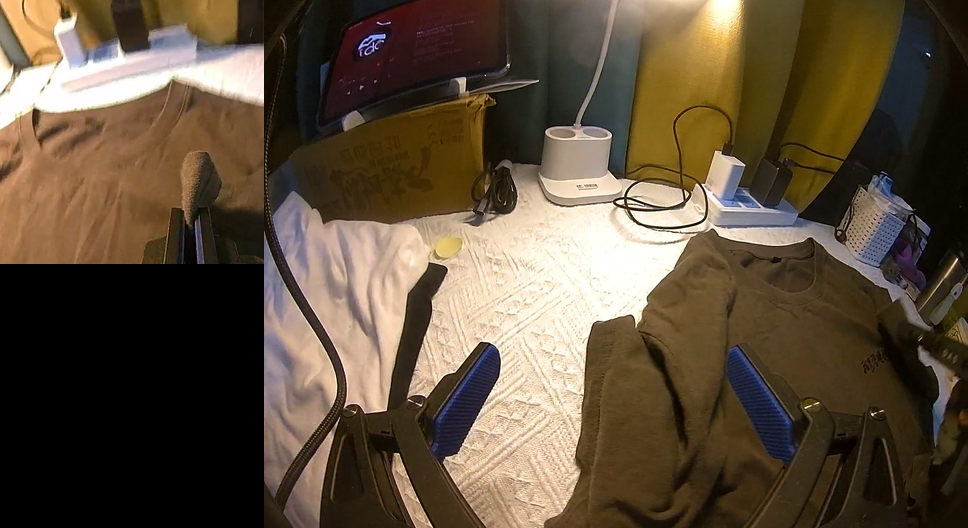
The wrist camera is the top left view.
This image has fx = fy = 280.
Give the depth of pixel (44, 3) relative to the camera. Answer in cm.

approx. 35.2 centimeters

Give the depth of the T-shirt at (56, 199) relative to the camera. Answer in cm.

approx. 23.7 centimeters

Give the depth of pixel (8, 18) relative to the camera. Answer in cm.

approx. 40.5 centimeters

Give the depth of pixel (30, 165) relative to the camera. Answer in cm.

approx. 27.7 centimeters

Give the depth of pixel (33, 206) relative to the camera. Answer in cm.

approx. 24.0 centimeters

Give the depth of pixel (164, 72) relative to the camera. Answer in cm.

approx. 34.2 centimeters

